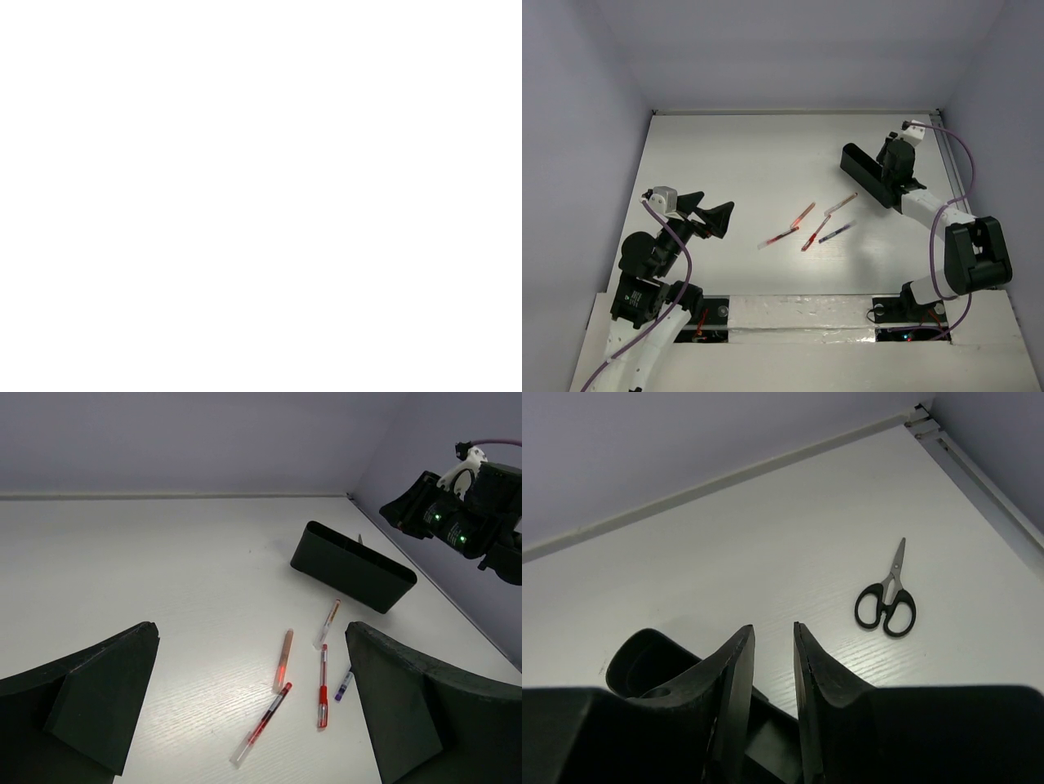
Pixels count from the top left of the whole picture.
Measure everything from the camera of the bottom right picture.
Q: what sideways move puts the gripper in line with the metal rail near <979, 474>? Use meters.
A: Right by 0.252 m
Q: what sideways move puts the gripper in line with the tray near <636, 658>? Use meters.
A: Left by 0.109 m
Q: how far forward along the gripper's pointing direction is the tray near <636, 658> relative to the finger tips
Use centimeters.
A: 3.9 cm
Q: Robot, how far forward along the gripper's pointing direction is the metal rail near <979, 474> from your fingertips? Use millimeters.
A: 288 mm
